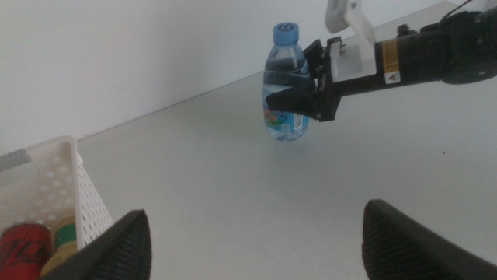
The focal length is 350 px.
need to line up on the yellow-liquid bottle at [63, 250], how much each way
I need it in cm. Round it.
left by 20 centimetres; down by 18 centimetres
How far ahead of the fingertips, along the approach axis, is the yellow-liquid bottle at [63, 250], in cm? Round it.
21 centimetres
